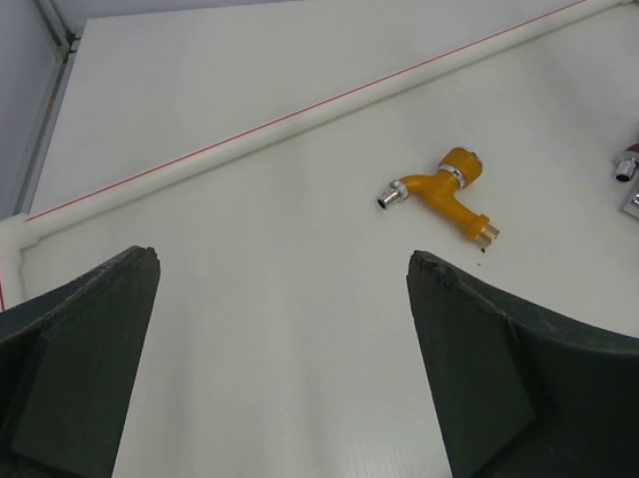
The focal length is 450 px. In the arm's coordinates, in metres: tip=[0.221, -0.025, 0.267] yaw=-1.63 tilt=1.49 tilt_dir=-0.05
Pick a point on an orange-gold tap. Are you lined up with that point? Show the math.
Orange-gold tap: at (442, 189)
Spot straight below the gripper: (299, 411)
Offset right in the picture: about 0.144 m
Offset up in the picture: about 0.194 m
Picture right, in the arm's axes = (cos(yaw), sin(yaw)) = (cos(-1.63), sin(-1.63)) = (-0.059, -0.998)
Picture up, in the arm's axes = (-sin(yaw), cos(yaw)) = (0.998, -0.059)
Move = offset right * picture right + offset up * picture up = 0.144 * (-0.059, -0.998) + 0.194 * (0.998, -0.059) = (0.185, -0.155) m
Target = tip + move = (0.221, -0.025) + (0.185, -0.155) = (0.406, -0.180) m
Length of the move = sqrt(0.185^2 + (-0.155)^2) = 0.241 m
Lined up (within 0.02 m)? 0.241 >= 0.02, so no
